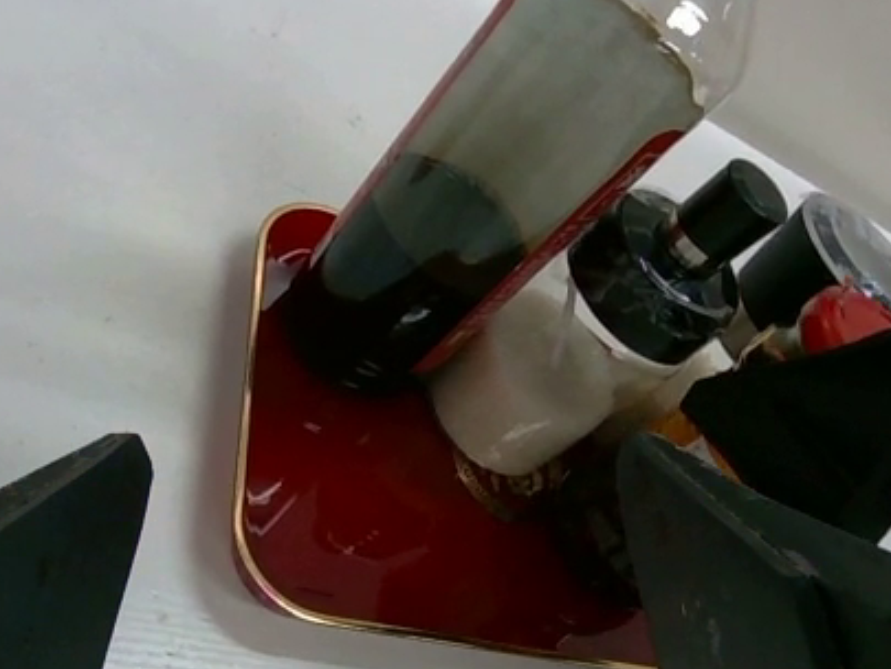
**Which way should I jog the tool to line it up with the small black cap at (738, 207), left or right?**
right

**Does the red tray at (361, 531) appear on the left or right relative to the tool tip?**
left

**In this picture, how far from the camera is the red tray at (361, 531)? Measure in mm. No need to be exact.**
292 mm

**Quick one: depth of the small black cap at (738, 207)? Measure in mm. No need to be exact.**
254 mm

